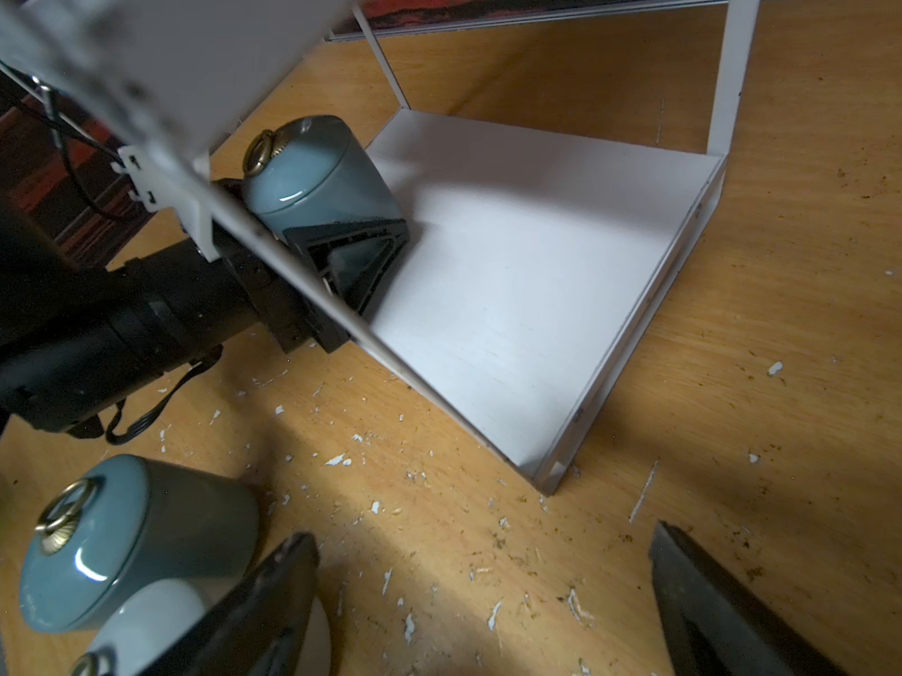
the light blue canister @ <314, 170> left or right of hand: Left
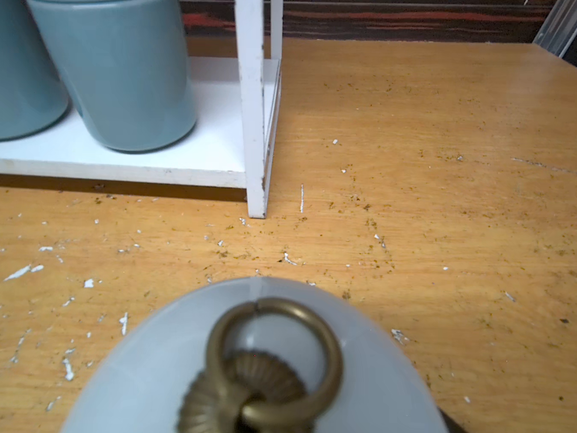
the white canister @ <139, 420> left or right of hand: Left
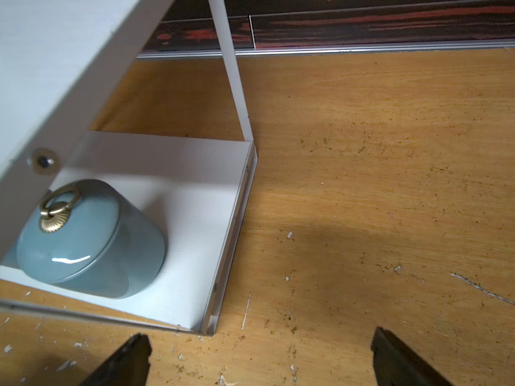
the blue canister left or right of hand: Left
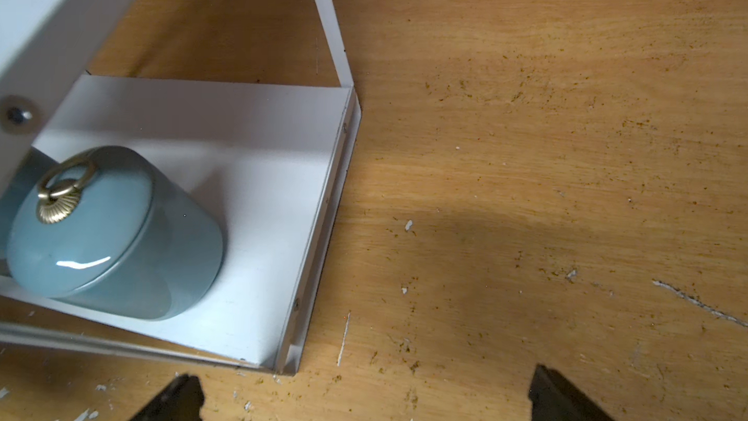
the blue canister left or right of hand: Left
